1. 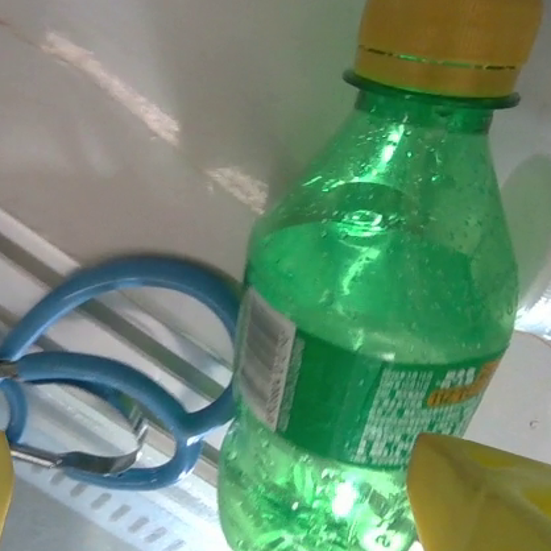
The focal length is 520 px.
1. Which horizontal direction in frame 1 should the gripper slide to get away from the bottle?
left
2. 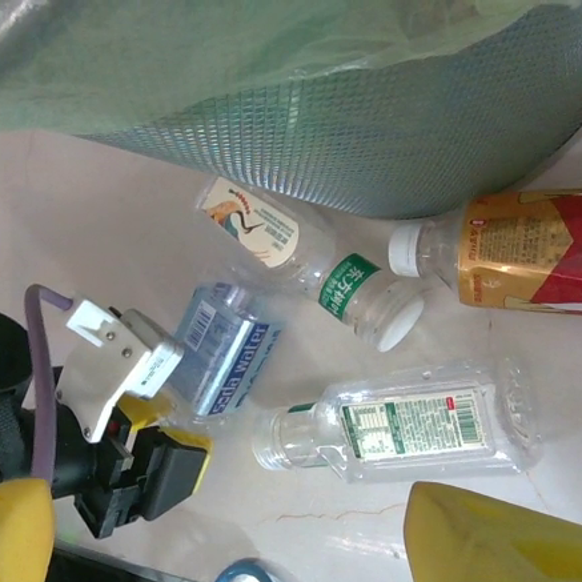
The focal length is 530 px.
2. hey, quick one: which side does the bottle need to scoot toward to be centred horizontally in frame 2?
left
